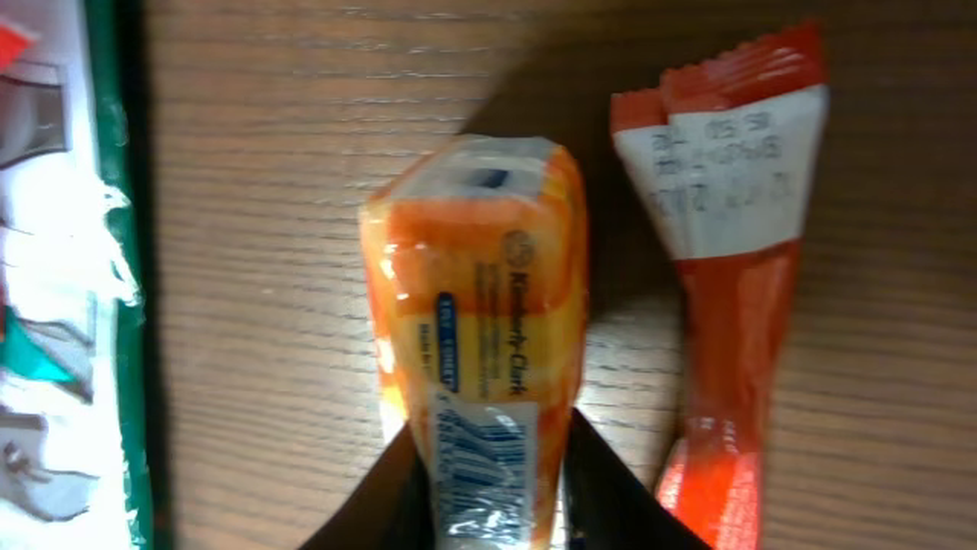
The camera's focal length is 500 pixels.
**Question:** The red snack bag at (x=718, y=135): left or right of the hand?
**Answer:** The answer is right.

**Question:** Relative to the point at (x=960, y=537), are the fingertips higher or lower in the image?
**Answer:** In the image, the fingertips appear higher than the point at (x=960, y=537).

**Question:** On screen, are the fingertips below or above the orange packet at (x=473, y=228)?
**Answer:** The fingertips appear below the orange packet at (x=473, y=228) in the camera image.

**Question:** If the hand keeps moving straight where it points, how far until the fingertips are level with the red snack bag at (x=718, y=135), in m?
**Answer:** The red snack bag at (x=718, y=135) is 0.010 meters ahead.

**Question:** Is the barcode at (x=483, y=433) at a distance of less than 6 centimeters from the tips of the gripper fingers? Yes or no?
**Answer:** yes

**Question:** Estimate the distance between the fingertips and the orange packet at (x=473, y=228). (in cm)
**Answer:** Around 5.2 centimeters to the orange packet at (x=473, y=228).

